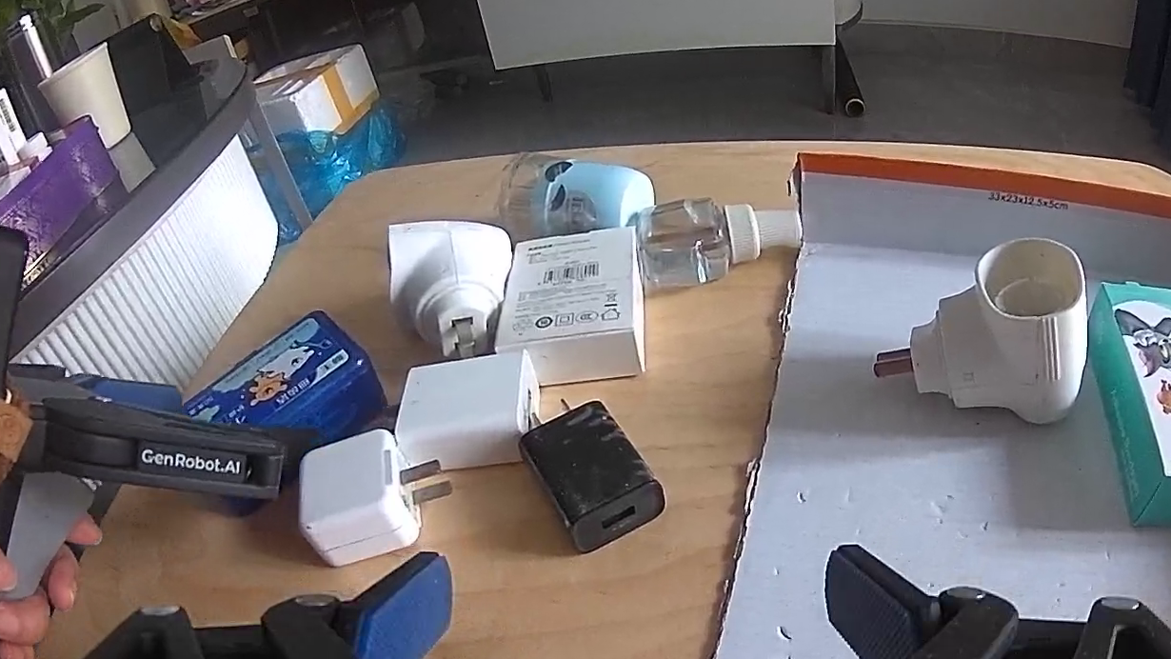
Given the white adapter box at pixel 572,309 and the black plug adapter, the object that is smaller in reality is the black plug adapter.
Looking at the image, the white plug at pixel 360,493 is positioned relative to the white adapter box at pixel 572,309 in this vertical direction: down.
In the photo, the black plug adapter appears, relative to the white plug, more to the right.
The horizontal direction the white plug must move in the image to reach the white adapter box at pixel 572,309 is right.
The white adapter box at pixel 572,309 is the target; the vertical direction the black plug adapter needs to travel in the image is up.
